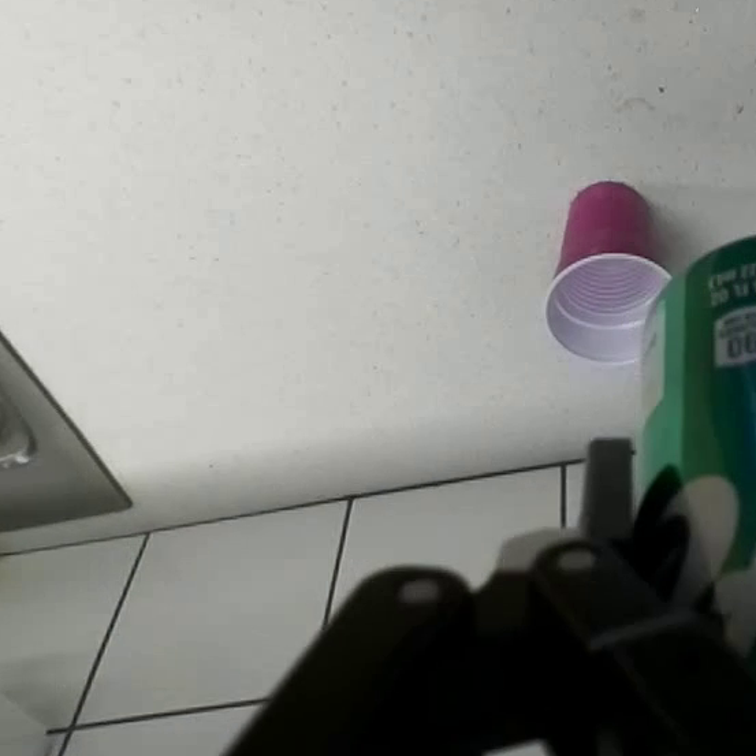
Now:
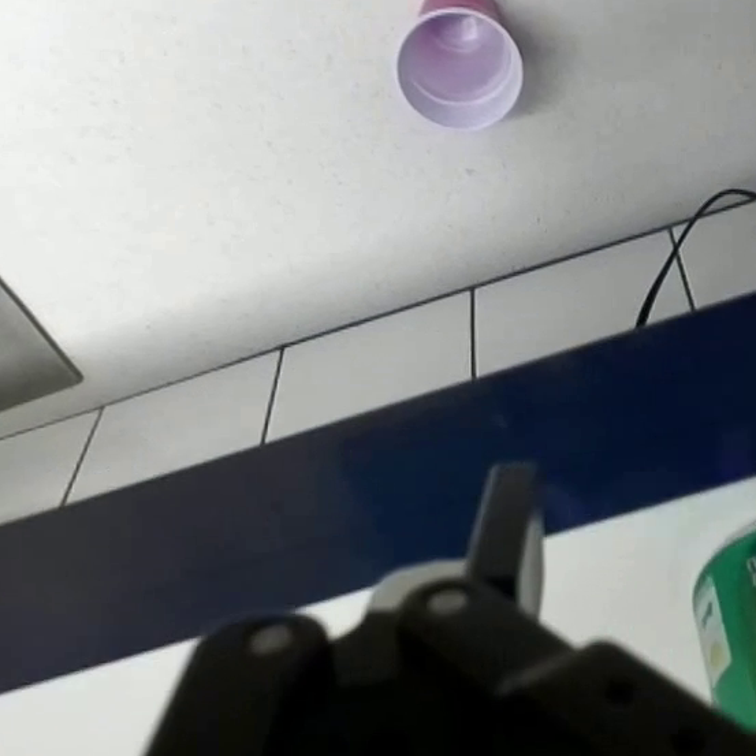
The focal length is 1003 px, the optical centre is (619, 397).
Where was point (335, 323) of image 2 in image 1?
[411, 480]
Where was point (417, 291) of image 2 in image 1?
[504, 461]
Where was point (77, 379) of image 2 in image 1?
[126, 505]
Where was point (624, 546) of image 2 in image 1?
out of view
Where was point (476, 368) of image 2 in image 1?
hidden
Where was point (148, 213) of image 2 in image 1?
[231, 363]
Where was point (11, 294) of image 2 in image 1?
[69, 422]
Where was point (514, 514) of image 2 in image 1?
on the gripper
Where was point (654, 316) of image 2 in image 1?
out of view
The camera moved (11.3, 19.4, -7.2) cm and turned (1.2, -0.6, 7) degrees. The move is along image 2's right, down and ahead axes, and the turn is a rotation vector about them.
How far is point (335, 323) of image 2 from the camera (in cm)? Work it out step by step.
Match in image 1: (411, 480)
Lens distortion: small
Corrected for the turn = (411, 480) rotated by (-1.2, 0.6, -7) degrees = (434, 525)
Shift in y = 525 - 323 = 202 px
Pixels from centre = 525 - 397 = 128 px
Depth = (focal length × move down - pixels from centre × move ahead) / shift = (1003 × 19.4 - 128 × (-7.2)) / 202 = (19458.2 - (-921.6)) / 202 = 20379.8 / 202 = 100.9 cm
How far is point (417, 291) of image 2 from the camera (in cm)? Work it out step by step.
Match in image 1: (504, 461)
Lens distortion: small
Corrected for the turn = (504, 461) rotated by (-1.2, 0.6, -7) degrees = (524, 495)
Shift in y = 495 - 291 = 204 px
Pixels from centre = 495 - 397 = 98 px
Depth = (focal length × move down - pixels from centre × move ahead) / shift = (1003 × 19.4 - 98 × (-7.2)) / 204 = (19458.2 - (-705.6)) / 204 = 20163.8 / 204 = 98.8 cm
